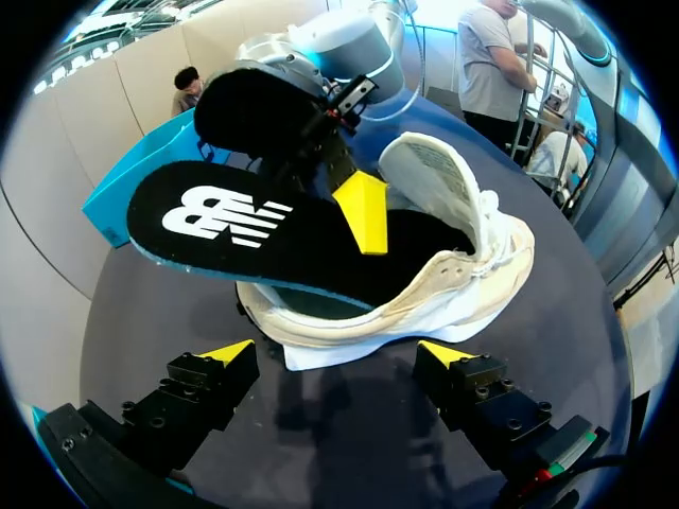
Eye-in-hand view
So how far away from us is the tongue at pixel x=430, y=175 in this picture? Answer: approximately 0.116 m
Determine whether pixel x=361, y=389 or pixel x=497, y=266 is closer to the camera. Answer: pixel x=497, y=266
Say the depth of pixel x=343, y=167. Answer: approximately 0.112 m
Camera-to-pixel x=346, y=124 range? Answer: approximately 0.134 m
